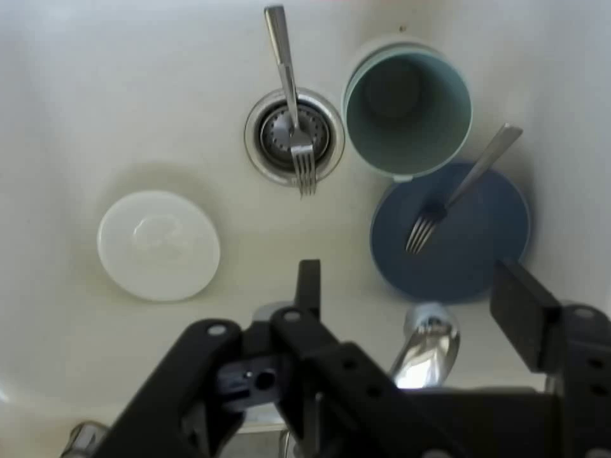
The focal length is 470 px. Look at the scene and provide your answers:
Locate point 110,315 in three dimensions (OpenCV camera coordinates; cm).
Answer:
(-22.2, 9.9, 54.1)

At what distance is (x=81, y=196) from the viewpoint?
0.533 metres

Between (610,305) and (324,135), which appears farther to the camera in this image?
(324,135)

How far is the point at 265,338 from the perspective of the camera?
121mm

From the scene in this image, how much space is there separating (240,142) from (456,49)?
24.9 cm

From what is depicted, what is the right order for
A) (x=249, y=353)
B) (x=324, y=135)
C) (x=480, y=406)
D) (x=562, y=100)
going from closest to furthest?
(x=480, y=406)
(x=249, y=353)
(x=562, y=100)
(x=324, y=135)

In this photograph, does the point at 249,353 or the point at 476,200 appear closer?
the point at 249,353

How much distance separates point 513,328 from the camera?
145 millimetres

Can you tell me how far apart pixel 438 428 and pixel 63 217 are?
0.532 metres

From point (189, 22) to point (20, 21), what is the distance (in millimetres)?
155

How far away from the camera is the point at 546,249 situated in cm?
46.0

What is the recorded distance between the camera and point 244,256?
575 mm

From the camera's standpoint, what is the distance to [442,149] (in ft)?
1.103

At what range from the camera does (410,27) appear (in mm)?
464

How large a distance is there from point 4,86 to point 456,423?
1.645 feet

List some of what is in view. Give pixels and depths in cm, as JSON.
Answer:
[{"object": "fork", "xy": [463, 189], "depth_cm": 46.9}, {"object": "white dish", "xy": [159, 248], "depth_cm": 54.4}, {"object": "drain", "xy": [278, 140], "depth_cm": 53.1}, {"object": "blue bowl", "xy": [479, 248], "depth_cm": 51.1}]

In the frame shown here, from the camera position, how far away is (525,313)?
136 mm

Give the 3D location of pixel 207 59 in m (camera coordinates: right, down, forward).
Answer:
(-0.101, -0.176, 0.491)
